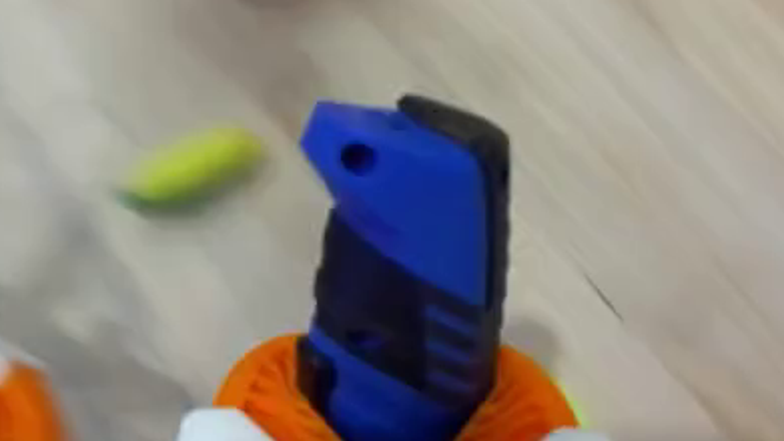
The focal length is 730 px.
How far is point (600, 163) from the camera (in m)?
0.455
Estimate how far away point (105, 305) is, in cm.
48.3
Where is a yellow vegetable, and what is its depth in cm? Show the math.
Position in the image: (205, 161)
Edge pixels: (182, 141), (201, 194)
Span in pixels = sqrt((201 - 182)**2 + (194 - 141)**2) = 56 px
Physical span ~ 3.5 cm
Distance = focal length * physical span / span in pixels = 730 * 3.5 / 56 = 45.6 cm
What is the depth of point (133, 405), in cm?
46.8
